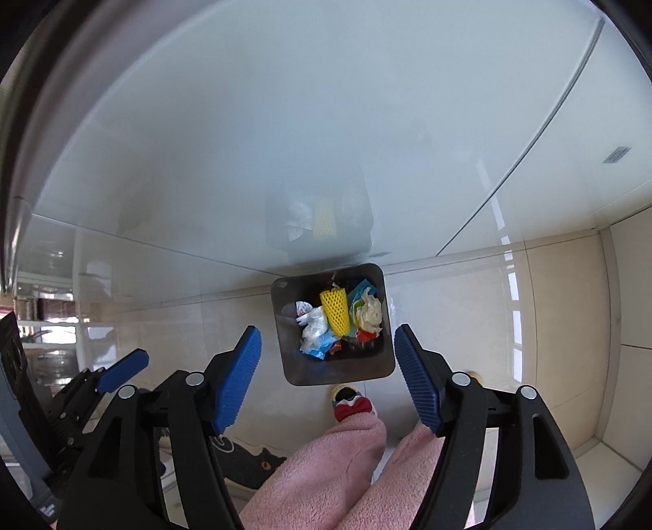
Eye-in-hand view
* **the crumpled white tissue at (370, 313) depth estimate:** 46.2cm
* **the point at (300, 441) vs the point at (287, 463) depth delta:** 32.4cm
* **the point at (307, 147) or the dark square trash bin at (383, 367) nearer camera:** the point at (307, 147)
